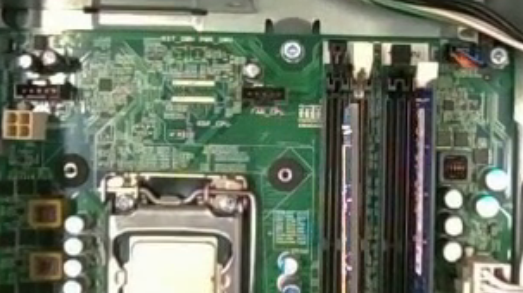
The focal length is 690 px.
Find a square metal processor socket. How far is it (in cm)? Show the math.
Pixel: (171, 269)
Endpoints: (125, 284), (214, 284)
Size in the image = 214 − 125 = 89 px
True size ≈ 3.1 cm
Depth = focal length × true size ÷ size in the image = 690 × 3.1 ÷ 89 = 24.0 cm
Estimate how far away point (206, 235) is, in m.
0.236
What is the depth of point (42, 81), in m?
0.239
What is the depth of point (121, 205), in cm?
23.8
